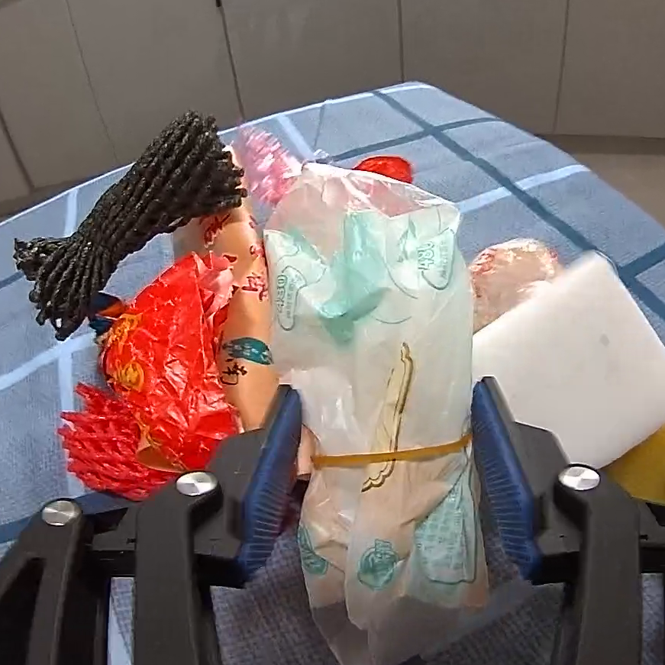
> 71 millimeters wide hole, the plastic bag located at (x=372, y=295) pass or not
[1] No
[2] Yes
[2] Yes
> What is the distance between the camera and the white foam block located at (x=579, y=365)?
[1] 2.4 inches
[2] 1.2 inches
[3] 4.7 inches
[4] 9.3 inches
[3] 4.7 inches
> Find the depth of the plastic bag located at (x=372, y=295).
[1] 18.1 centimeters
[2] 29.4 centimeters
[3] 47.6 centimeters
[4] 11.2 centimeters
[4] 11.2 centimeters
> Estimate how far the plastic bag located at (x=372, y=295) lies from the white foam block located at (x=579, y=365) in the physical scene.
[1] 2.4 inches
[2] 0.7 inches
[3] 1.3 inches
[1] 2.4 inches
